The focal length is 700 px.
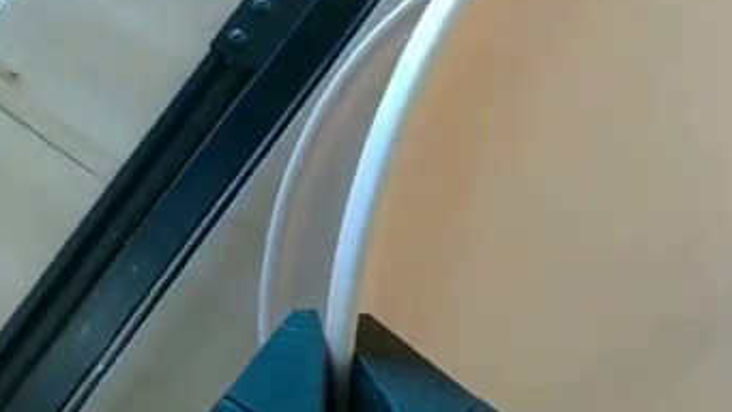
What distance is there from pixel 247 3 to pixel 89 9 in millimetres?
85

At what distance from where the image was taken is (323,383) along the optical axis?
8.0 cm

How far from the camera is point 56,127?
0.330 m

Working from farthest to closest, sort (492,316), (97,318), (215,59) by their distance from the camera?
(215,59)
(97,318)
(492,316)

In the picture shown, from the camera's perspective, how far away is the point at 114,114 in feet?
1.093

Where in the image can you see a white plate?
(310, 209)

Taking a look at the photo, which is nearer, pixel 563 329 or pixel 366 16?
pixel 563 329

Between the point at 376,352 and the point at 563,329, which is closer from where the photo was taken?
the point at 376,352

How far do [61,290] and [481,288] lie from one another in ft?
0.813

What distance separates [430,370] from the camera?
3.30 inches

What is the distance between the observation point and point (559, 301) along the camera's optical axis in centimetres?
13.3

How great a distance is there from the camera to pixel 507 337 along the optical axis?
128 millimetres

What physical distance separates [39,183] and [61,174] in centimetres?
1.1

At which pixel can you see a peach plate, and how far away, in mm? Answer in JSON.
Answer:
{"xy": [657, 155], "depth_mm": 134}

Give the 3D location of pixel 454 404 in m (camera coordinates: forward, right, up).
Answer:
(0.075, 0.009, -0.021)

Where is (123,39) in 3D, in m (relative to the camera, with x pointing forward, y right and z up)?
(0.340, -0.123, 0.084)

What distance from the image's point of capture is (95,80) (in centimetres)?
33.6

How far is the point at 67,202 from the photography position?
1.064 ft

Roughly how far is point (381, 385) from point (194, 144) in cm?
26.2
